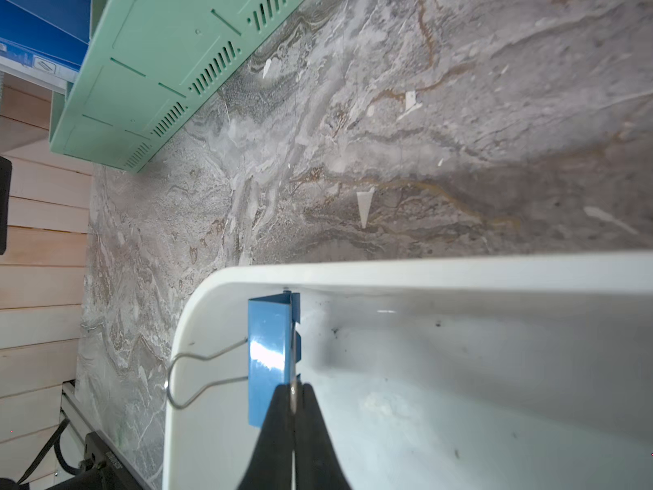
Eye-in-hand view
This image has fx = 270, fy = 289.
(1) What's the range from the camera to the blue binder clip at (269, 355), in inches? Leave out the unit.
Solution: 4.1
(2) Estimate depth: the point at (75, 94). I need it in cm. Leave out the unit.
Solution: 21.8
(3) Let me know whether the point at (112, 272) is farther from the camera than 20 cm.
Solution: yes
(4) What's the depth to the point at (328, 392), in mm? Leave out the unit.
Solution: 146
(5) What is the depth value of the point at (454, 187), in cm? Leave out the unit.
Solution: 12.2
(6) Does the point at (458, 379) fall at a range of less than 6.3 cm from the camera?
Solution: no
